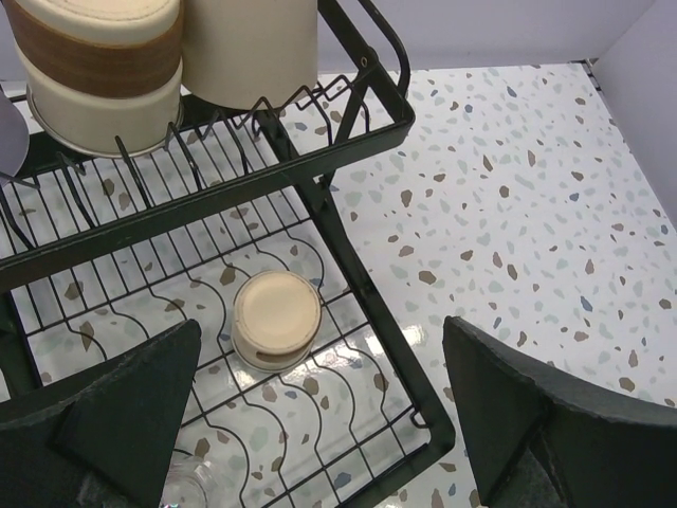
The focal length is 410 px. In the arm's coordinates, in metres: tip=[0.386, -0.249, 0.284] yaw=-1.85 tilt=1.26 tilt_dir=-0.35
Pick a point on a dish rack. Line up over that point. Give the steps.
Dish rack: pixel (78, 242)
Where the gripper would land: (275, 393)
Offset right in the image: about -0.093 m
Offset up in the image: about 0.032 m
Image right, in the arm's axes = (cos(yaw), sin(yaw)) = (cos(-1.85), sin(-1.85)) = (-0.276, -0.961)
Image up, in the arm's axes = (-sin(yaw), cos(yaw)) = (0.961, -0.276)
Move = offset right * image right + offset up * image up = -0.093 * (-0.276, -0.961) + 0.032 * (0.961, -0.276) = (0.056, 0.081) m
Goal = tip + move = (0.386, -0.249) + (0.056, 0.081) = (0.442, -0.168) m
Length of the move = sqrt(0.056^2 + 0.081^2) = 0.098 m
Lined up already (within 0.02 m)? 0.098 >= 0.02, so no
